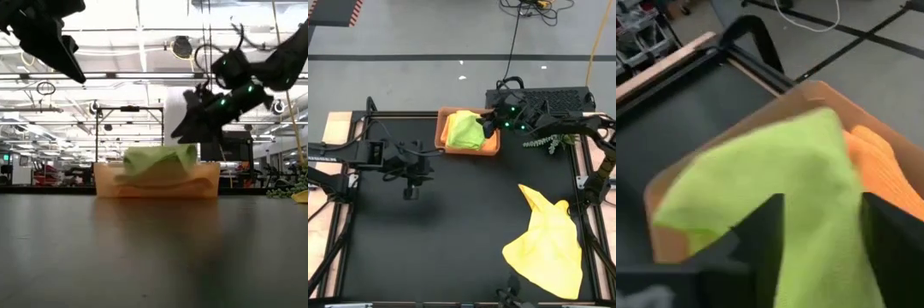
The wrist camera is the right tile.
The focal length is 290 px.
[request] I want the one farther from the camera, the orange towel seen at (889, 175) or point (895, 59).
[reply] Point (895, 59), I'd say.
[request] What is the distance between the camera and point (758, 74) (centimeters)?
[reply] It's 43cm away.
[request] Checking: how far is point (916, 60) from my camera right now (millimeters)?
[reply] Roughly 1588mm.
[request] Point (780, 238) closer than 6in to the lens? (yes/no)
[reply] yes
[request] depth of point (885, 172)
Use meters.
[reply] 0.14m, roughly.
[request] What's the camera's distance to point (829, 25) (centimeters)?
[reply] I'd say 224cm.
